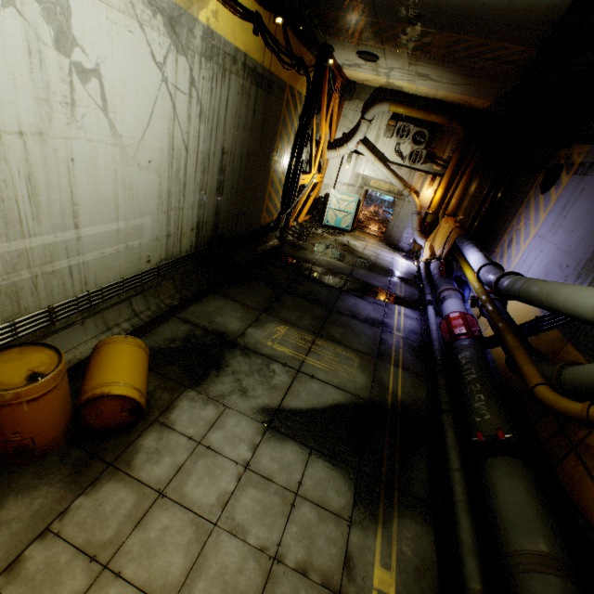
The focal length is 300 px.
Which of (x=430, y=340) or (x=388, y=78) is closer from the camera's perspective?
(x=430, y=340)

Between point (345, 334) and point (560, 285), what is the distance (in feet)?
14.1

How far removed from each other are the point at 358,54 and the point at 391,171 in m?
6.16

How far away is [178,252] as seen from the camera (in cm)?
698

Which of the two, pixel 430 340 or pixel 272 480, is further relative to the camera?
pixel 430 340

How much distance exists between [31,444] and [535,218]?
11.9m

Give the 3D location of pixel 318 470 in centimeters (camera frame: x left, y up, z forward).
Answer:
(-31, -250, 428)

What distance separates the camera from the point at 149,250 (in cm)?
606

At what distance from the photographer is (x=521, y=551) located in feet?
11.0

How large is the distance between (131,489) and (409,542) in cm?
348

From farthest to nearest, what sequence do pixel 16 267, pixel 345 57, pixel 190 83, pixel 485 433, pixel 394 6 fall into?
pixel 345 57 > pixel 394 6 > pixel 190 83 > pixel 485 433 > pixel 16 267

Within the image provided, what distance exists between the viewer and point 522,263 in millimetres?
8359

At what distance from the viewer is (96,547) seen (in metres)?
3.00

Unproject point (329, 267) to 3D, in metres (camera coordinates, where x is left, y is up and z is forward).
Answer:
(-1.25, 1.14, 11.55)

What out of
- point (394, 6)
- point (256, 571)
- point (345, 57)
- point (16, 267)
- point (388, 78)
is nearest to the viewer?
point (256, 571)

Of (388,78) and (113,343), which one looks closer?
(113,343)

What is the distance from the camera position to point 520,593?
3.10 meters

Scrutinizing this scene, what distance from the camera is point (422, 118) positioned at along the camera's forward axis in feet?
47.0

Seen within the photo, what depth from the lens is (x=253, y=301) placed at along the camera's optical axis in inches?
314

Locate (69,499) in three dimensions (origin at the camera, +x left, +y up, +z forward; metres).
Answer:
(2.52, -2.24, 3.28)

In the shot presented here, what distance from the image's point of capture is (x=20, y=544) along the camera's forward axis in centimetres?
289

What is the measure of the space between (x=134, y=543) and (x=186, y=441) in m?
1.22

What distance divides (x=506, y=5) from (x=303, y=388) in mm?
8284
